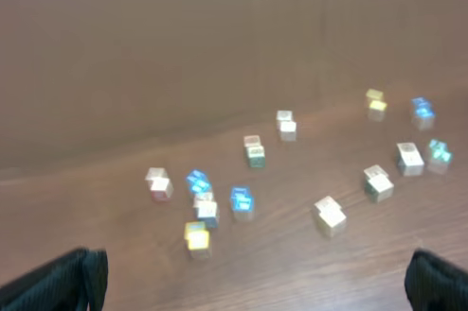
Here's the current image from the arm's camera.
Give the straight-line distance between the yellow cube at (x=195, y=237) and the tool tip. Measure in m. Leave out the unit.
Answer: 0.389
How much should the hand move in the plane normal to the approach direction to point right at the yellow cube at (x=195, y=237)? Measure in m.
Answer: left by 0.073 / down by 0.244
